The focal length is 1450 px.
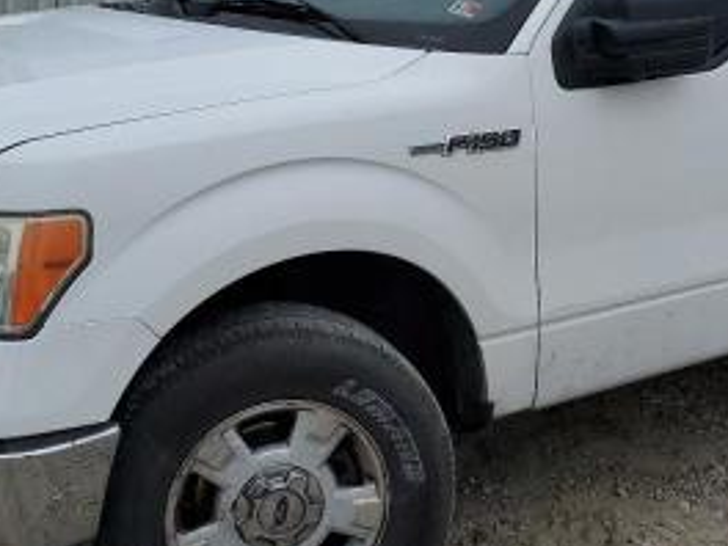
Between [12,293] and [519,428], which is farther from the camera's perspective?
[519,428]

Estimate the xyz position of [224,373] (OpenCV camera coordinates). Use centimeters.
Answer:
(-27, 20, 294)

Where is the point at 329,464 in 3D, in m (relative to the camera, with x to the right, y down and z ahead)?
(-0.07, 0.41, 3.16)

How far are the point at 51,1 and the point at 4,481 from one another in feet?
29.9

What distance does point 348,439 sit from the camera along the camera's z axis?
317cm

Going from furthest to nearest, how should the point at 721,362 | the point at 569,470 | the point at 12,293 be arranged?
the point at 721,362 → the point at 569,470 → the point at 12,293

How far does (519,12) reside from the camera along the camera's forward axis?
3.38m

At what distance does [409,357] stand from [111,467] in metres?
0.92

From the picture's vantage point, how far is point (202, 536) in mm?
3049

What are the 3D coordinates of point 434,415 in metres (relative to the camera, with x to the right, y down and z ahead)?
(0.16, 0.31, 3.21)

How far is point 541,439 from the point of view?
4496mm

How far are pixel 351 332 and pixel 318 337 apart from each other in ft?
0.32

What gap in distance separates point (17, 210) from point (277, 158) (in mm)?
537

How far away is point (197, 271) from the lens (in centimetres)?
288

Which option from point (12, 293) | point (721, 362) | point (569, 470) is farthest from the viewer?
point (721, 362)

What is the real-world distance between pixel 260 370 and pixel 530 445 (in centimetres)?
168

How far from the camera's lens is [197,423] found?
2937 millimetres

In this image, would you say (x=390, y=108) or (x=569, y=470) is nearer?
(x=390, y=108)

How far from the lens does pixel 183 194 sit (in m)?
2.87

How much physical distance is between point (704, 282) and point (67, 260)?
173 centimetres

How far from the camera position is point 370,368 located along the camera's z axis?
3.10 m

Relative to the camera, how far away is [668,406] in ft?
15.6
